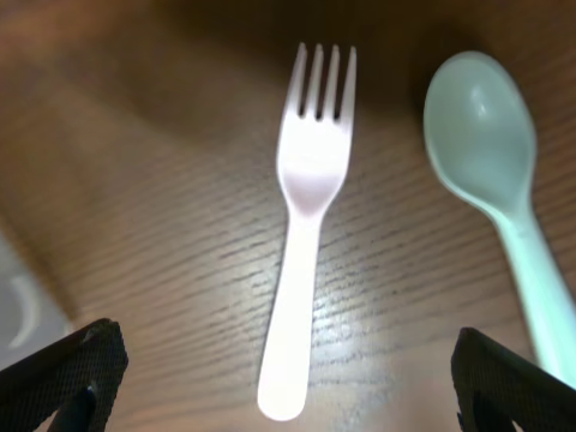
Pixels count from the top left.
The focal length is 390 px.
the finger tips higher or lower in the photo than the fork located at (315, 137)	lower
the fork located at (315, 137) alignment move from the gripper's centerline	11 mm right, then 39 mm up
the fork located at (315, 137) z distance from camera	138 mm
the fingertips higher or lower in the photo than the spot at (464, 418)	higher
